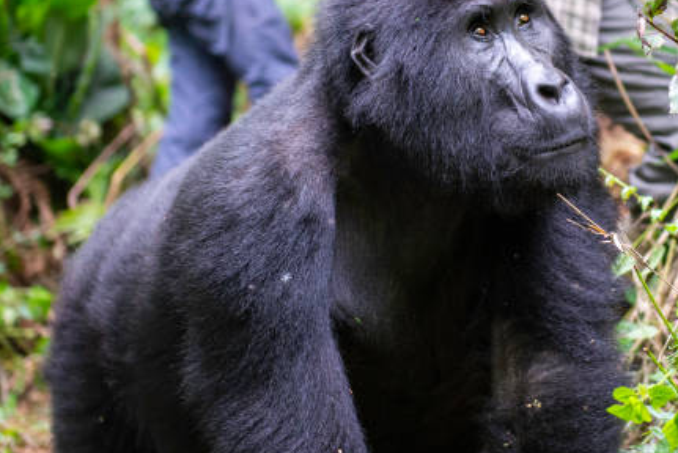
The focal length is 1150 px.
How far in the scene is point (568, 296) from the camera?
3046 mm

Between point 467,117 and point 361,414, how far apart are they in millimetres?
955

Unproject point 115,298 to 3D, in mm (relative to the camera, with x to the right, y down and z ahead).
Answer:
(-730, 234, 3766)

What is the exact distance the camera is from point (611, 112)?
4.56 metres

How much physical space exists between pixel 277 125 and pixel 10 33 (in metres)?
4.56

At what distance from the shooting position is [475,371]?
334cm

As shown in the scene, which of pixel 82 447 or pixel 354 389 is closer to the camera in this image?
pixel 354 389

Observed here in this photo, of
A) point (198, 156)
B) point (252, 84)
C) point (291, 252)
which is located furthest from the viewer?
point (252, 84)

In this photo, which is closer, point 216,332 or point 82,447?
point 216,332

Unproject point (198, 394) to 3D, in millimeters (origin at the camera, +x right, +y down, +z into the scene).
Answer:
(-362, 433, 2971)

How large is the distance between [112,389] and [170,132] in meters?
2.00

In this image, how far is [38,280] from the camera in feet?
22.9

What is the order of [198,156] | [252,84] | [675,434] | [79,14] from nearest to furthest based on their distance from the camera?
[675,434] < [198,156] < [252,84] < [79,14]

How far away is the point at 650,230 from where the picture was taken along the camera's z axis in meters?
3.87

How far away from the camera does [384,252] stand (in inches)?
129

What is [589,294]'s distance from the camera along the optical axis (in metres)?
3.07

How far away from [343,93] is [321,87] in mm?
87

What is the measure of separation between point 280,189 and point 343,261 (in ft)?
1.40

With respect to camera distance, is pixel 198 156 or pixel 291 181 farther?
pixel 198 156

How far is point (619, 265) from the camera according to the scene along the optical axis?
3.16m

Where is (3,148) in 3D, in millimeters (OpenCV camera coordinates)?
(-2054, -477, 7091)

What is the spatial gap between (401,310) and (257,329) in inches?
25.2

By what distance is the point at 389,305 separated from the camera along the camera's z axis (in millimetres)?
3275
